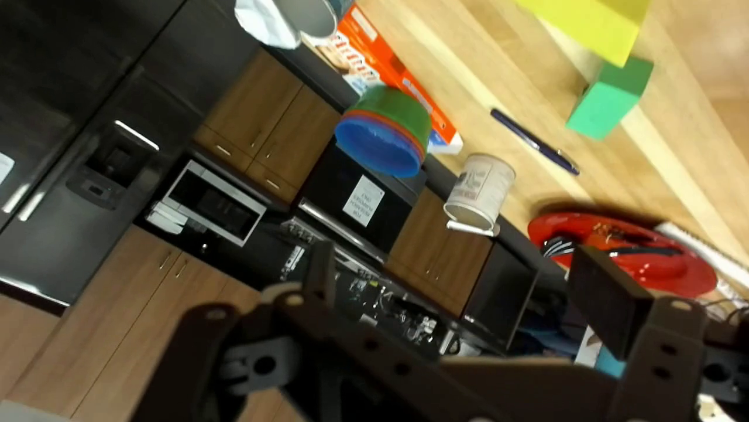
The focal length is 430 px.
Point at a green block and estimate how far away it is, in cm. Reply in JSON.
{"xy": [611, 100], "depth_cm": 35.6}
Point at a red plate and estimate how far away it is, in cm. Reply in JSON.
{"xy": [693, 272], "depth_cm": 60.9}
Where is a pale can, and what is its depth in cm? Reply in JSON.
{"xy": [481, 184], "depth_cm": 59.4}
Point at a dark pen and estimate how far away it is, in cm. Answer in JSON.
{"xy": [535, 143], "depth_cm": 52.3}
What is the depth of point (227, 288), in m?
2.860
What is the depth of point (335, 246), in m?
2.844
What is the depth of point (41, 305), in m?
2.069
